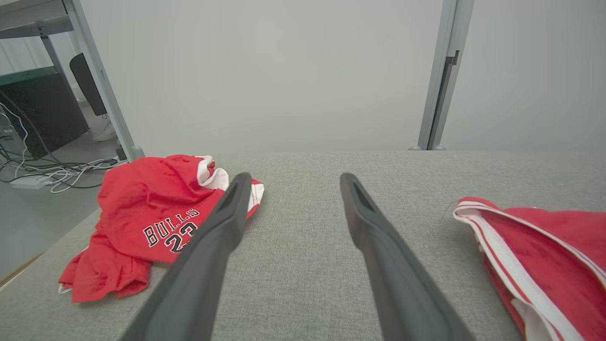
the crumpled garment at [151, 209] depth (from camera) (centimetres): 26
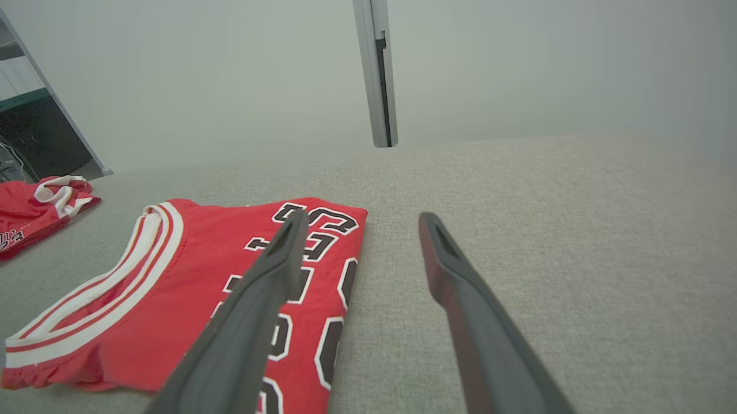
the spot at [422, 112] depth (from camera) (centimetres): 67
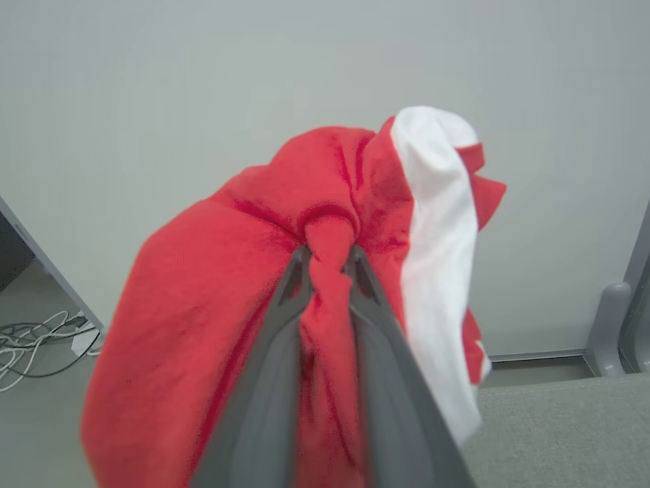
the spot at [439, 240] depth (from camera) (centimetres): 9
